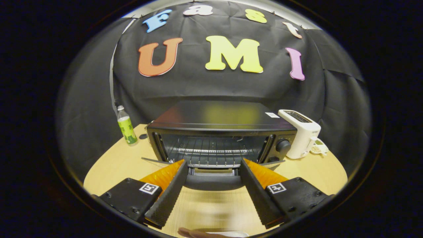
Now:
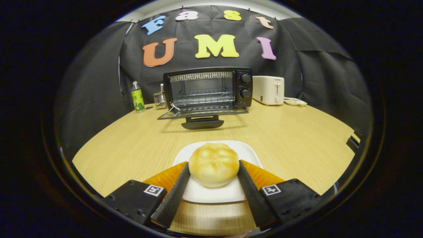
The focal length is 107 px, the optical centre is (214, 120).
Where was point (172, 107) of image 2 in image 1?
hidden
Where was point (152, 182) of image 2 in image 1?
on the gripper
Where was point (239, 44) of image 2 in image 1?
[264, 54]
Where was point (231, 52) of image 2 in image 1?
[253, 66]
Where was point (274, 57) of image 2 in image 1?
[303, 77]
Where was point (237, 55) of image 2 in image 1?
[261, 70]
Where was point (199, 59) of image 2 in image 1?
[210, 72]
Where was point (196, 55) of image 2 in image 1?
[207, 66]
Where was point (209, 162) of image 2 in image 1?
out of view
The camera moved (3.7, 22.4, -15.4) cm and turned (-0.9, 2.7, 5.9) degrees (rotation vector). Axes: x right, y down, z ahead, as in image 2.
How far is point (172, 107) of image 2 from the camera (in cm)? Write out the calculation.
Same point in image 1: hidden, so can't triangulate
Estimated depth ~ 39.1 cm
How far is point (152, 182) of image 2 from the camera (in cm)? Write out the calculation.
Same point in image 1: it moves with the camera, so can't triangulate
Estimated depth ~ 7.4 cm
